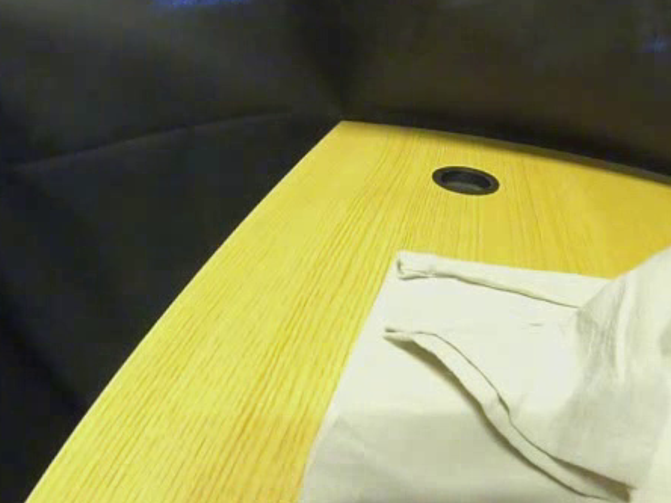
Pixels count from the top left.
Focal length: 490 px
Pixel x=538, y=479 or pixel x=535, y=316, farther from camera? pixel x=535, y=316
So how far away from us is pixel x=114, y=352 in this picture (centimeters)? 63.6
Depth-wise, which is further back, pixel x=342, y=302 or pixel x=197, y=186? pixel x=197, y=186
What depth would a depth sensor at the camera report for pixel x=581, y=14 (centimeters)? 33.8
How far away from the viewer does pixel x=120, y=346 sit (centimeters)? 63.3
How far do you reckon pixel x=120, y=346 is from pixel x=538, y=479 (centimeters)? 63.1
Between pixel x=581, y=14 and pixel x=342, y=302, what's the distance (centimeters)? 35.8
